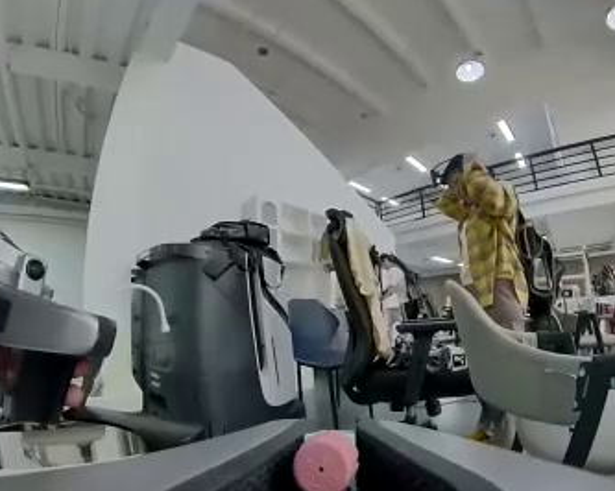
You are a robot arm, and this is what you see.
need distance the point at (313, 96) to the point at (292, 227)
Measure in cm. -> 501.3 cm.
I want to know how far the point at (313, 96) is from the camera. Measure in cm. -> 661.9 cm.
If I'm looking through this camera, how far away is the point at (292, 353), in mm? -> 1600 mm.
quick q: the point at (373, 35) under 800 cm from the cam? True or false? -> True.
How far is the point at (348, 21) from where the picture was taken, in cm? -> 468.7 cm.
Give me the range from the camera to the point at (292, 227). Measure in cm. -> 303.5 cm.
